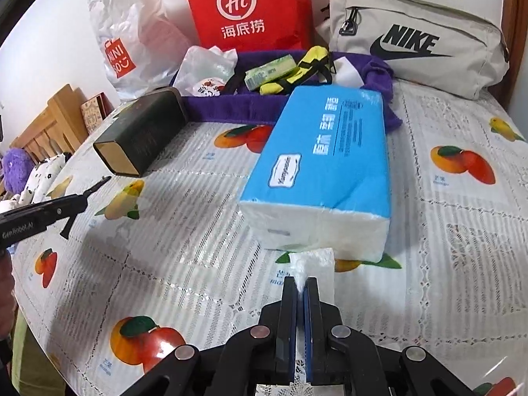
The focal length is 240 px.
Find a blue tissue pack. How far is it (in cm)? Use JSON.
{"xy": [317, 188], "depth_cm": 13.2}
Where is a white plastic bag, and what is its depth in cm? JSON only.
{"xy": [143, 49], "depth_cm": 31.5}
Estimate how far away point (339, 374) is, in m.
0.06
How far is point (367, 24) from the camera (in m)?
0.30
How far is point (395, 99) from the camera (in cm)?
29.4
